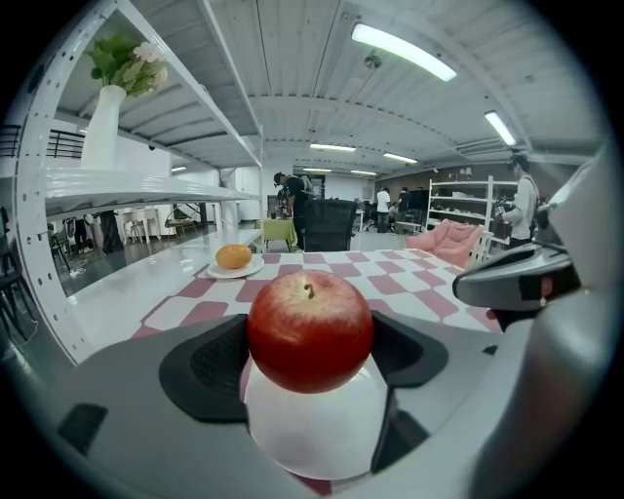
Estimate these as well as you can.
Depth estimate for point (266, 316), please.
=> 0.062 meters.
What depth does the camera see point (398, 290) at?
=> 0.277 meters.
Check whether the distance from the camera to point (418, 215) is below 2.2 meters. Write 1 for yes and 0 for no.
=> 0
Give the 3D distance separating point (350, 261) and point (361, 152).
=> 5.257 meters.
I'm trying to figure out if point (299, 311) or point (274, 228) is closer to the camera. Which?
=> Point (299, 311).
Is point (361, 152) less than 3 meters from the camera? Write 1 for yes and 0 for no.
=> 0
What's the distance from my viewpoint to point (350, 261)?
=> 0.433 meters.
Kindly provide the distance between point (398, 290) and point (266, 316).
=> 0.302 meters.
